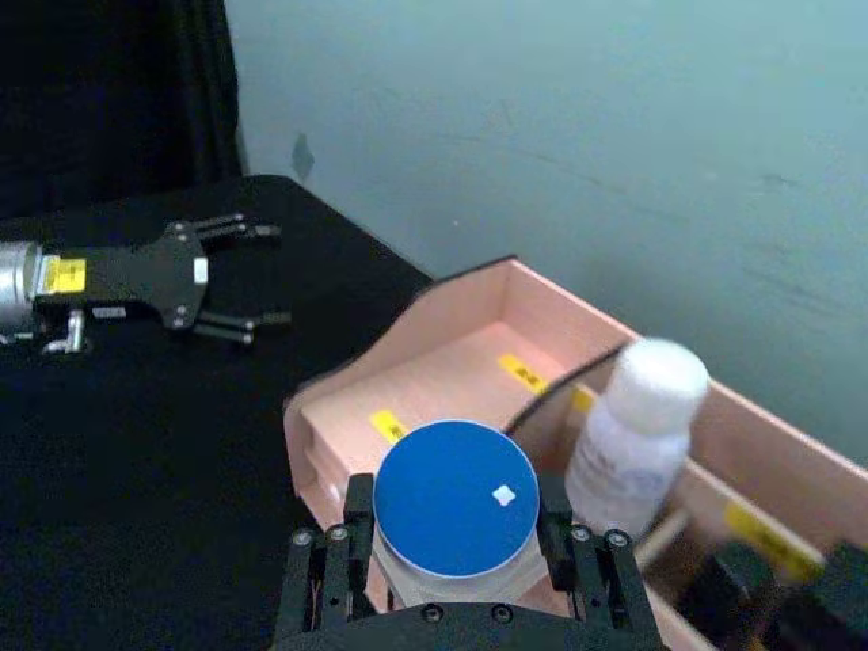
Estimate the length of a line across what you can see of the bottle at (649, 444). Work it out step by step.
Physical span ~ 4.3 cm
Opposite edges: (589, 414), (683, 461)
Apparent span = sqrt((683 - 589)**2 + (461 - 414)**2) = 105 px
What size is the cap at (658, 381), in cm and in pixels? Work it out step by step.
Physical span ~ 3.9 cm
Opposite edges: (635, 430), (677, 345)
Apparent span = sqrt((677 - 635)**2 + (430 - 345)**2) = 95 px
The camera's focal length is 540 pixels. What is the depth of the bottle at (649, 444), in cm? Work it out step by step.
Depth = focal length * physical span / apparent span = 540 * 4.3 / 105 = 22.1 cm
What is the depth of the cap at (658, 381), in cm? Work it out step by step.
Depth = focal length * physical span / apparent span = 540 * 3.9 / 95 = 22.2 cm
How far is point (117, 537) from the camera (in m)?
0.34
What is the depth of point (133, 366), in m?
0.47
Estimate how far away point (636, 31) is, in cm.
35.2
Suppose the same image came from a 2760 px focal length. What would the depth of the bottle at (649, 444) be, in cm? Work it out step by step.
Depth = focal length * physical span / apparent span = 2760 * 4.3 / 105 = 113.0 cm
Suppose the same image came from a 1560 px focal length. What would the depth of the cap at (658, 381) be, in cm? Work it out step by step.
Depth = focal length * physical span / apparent span = 1560 * 3.9 / 95 = 64.0 cm
